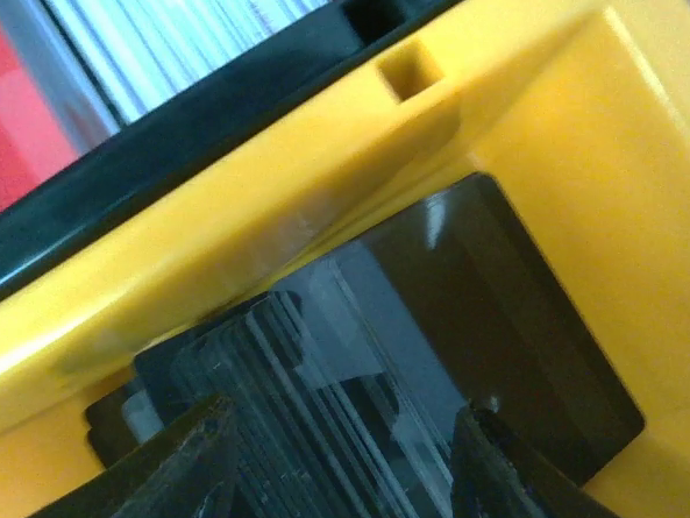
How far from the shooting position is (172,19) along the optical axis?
0.403ft

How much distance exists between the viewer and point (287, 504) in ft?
0.401

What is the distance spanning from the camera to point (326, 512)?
0.122m

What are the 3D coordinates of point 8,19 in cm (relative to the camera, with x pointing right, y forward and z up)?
(-9.0, 12.0, 6.4)

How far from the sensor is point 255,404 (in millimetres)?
122

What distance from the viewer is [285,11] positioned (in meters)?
0.120

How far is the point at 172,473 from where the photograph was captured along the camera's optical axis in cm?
6.3

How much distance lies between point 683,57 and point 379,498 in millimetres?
115

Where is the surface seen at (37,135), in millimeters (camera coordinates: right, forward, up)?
(-85, 124, 34)

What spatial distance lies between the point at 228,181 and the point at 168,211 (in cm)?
1.0

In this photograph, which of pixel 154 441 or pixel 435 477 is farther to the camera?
pixel 435 477

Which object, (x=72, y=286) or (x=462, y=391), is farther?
(x=462, y=391)

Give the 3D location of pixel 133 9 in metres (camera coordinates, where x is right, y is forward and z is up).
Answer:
(-0.058, 0.123, 0.068)

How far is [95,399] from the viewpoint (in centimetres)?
12.3

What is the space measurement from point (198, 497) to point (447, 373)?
70mm

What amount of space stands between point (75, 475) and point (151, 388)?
0.028 m

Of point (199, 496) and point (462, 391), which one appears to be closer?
point (199, 496)

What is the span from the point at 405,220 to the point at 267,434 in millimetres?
68

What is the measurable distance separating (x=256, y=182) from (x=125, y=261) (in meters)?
0.023

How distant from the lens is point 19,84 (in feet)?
0.406

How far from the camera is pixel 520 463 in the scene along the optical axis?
64 millimetres
